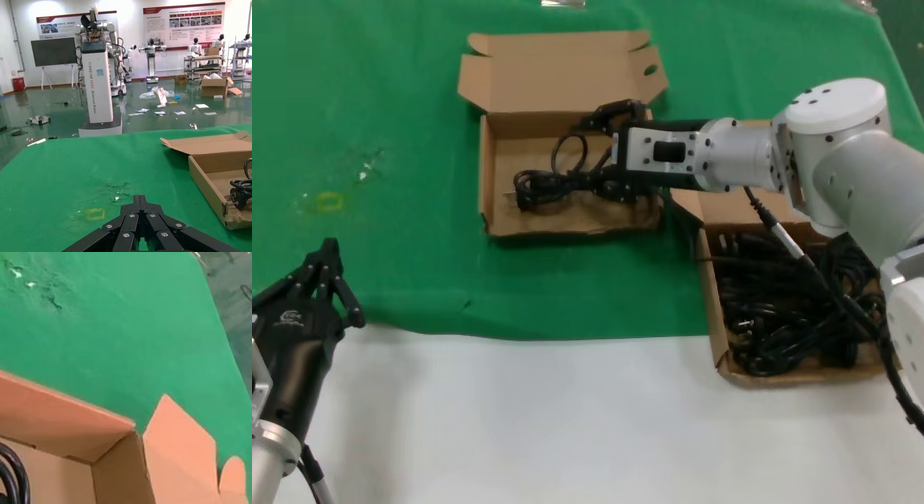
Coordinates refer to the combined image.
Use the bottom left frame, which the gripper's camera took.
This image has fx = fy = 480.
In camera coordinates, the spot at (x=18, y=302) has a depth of 429 millimetres.
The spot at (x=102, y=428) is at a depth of 351 millimetres.
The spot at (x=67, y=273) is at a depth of 519 millimetres.
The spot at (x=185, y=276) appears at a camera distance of 770 millimetres.
